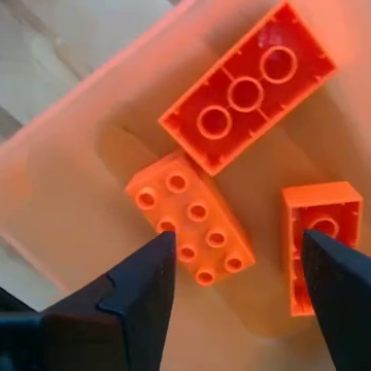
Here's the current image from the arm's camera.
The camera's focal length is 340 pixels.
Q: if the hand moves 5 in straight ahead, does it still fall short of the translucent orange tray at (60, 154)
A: No
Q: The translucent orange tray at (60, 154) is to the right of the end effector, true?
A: No
